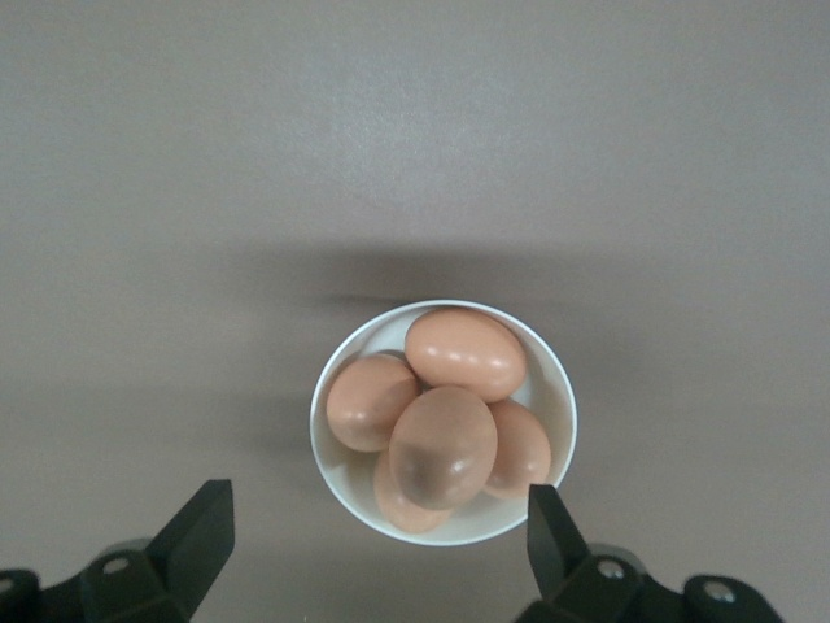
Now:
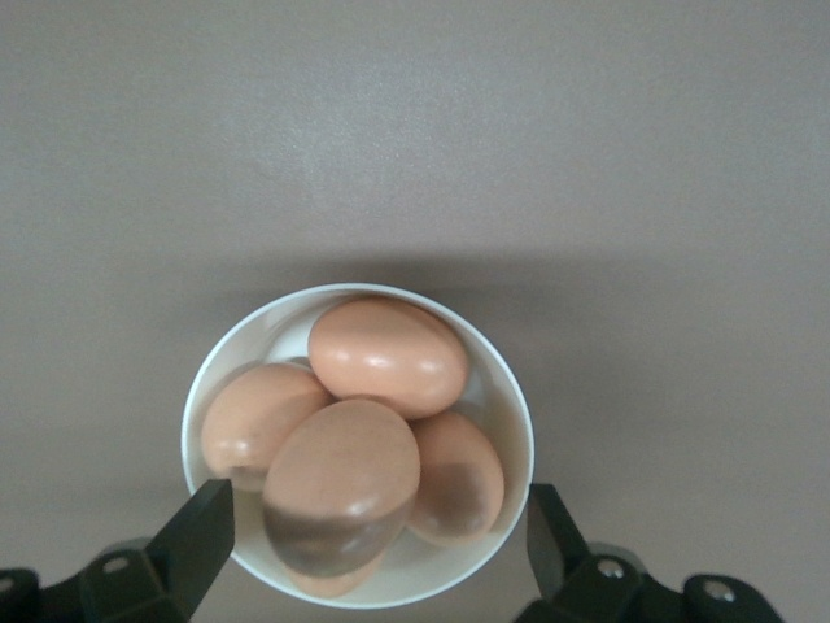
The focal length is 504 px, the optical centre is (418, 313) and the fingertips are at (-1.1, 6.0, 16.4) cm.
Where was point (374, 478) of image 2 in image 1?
[470, 444]
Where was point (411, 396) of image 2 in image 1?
[485, 385]
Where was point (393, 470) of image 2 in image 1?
[482, 439]
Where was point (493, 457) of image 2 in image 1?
[543, 434]
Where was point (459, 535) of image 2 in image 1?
[516, 492]
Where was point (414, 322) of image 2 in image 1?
[486, 328]
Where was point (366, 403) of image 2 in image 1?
[458, 390]
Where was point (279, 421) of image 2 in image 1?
[388, 400]
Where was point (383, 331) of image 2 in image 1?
[464, 335]
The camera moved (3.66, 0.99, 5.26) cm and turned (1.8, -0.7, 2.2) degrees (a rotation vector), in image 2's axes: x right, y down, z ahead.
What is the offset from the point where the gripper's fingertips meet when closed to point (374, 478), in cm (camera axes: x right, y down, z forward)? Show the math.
In image 1: (470, 444)
Lens distortion: small
With the camera's turn undone = (470, 444) rotated by (-1.8, 0.7, -2.2) degrees = (482, 459)
Disparity in x = 482 - 374 = 108 px
Pixels from centre = 482 - 418 = 64 px
Depth = (focal length · move right - pixels from centre · move ahead) / disparity = (504 · 3.66 - 64 · 5.26) / 108 = (1844.64 - 336.64) / 108 = 1508 / 108 = 14.0 cm
Right of the camera = (x - centre x) · depth / focal length = (374 - 418) · 14.0 / 504 = -1.2 cm
Down from the camera = (y - centre y) · depth / focal length = (478 - 313) · 14.0 / 504 = 4.6 cm
From the fingertips = (right, down, depth) - fingertips = (-1.2, 4.6, 14.0) - (-1.1, 6.0, 16.4) = (-0.1, -1.4, -2.4) cm
Between the fingers? maybe
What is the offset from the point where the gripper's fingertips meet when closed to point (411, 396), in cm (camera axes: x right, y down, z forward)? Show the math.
In image 1: (485, 385)
Lens distortion: small
With the camera's turn undone = (485, 385) rotated by (-1.8, 0.7, -2.2) degrees = (495, 399)
Disparity in x = 495 - 411 = 84 px
Pixels from centre = 495 - 418 = 77 px
Depth = (focal length · move right - pixels from centre · move ahead) / disparity = (504 · 3.66 - 77 · 5.26) / 84 = (1844.64 - 405.02) / 84 = 1439.62 / 84 = 17.1 cm
Right of the camera = (x - centre x) · depth / focal length = (411 - 418) · 17.1 / 504 = -0.2 cm
Down from the camera = (y - centre y) · depth / focal length = (396 - 313) · 17.1 / 504 = 2.8 cm
From the fingertips = (right, down, depth) - fingertips = (-0.2, 2.8, 17.1) - (-1.1, 6.0, 16.4) = (0.9, -3.2, 0.7) cm
Between the fingers? no
